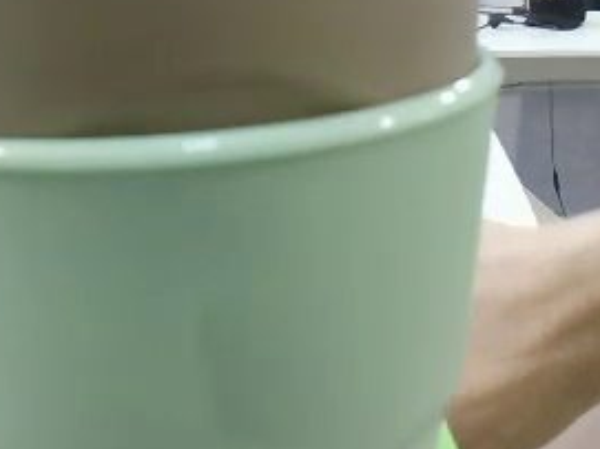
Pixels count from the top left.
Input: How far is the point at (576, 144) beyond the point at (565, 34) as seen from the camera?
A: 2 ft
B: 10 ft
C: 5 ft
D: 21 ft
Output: C
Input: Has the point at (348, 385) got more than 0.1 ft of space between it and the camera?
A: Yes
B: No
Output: A
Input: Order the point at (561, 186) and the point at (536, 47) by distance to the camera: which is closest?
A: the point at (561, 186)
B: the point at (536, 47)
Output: B
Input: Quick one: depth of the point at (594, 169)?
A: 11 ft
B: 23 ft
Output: A
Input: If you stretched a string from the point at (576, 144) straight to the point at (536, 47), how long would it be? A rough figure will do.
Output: 6 ft
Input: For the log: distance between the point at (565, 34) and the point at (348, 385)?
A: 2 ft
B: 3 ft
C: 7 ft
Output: C
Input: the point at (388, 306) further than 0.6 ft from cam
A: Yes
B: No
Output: B
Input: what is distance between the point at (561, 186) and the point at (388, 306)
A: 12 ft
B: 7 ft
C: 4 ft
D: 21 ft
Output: A
